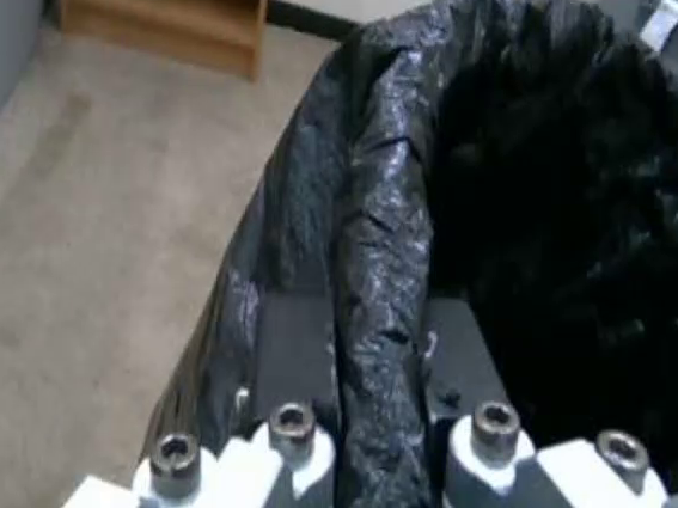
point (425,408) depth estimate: 0.10 m
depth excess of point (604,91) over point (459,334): 0.08 m
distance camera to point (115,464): 0.54 m
